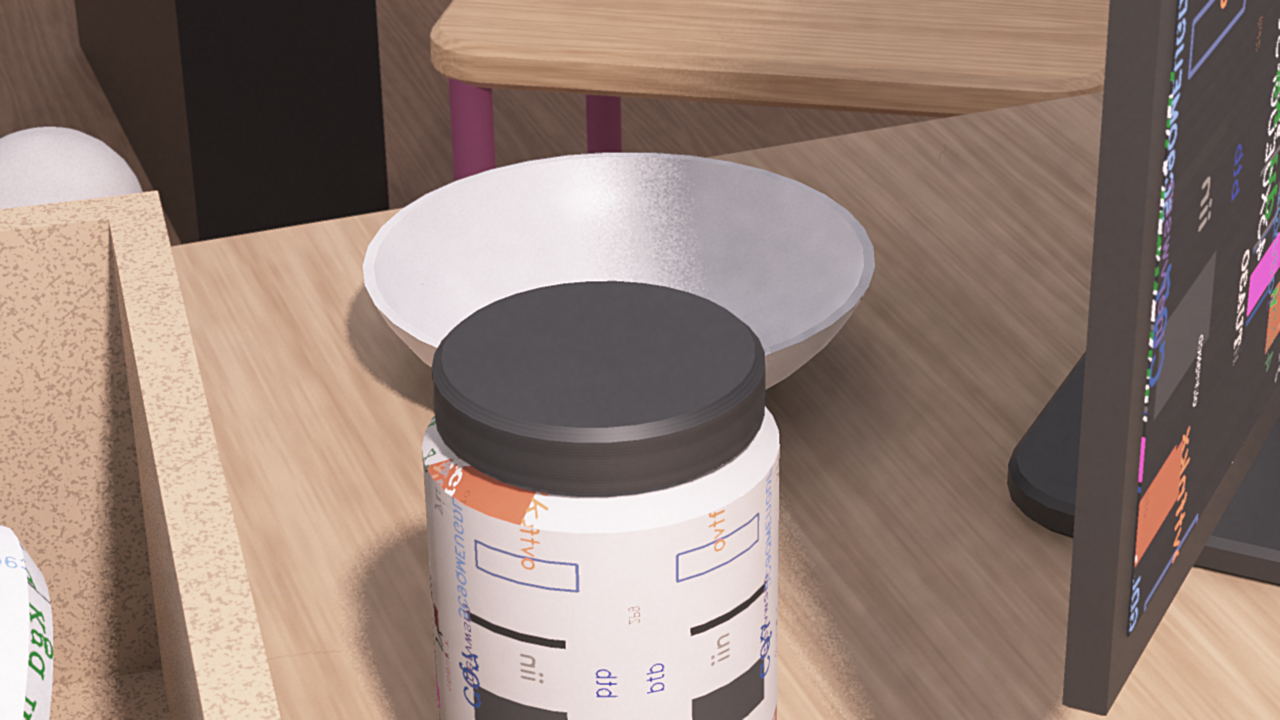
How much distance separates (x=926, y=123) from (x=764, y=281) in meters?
0.154

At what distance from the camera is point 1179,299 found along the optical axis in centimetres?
46.4

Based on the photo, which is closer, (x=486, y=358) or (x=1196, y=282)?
(x=1196, y=282)

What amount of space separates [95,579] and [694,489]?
175 mm

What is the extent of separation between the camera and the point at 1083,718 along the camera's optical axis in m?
0.631

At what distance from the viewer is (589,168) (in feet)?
2.712

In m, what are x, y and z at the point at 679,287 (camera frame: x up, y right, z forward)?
(0.021, 0.012, 0.814)

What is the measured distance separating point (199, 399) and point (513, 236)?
302 millimetres

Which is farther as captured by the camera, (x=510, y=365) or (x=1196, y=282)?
(x=510, y=365)

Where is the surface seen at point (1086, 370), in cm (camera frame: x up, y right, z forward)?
(-0.2, 7.3, 45.0)

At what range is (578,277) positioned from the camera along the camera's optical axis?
2.682 ft

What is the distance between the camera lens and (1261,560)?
67.5 centimetres

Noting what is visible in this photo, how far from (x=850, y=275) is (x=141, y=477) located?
0.239m

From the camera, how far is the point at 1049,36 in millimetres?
1748

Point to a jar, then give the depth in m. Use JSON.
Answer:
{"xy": [603, 510], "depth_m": 0.521}

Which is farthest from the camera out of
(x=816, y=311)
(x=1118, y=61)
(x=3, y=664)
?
(x=816, y=311)

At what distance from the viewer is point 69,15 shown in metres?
3.091

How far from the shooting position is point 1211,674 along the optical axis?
25.42 inches
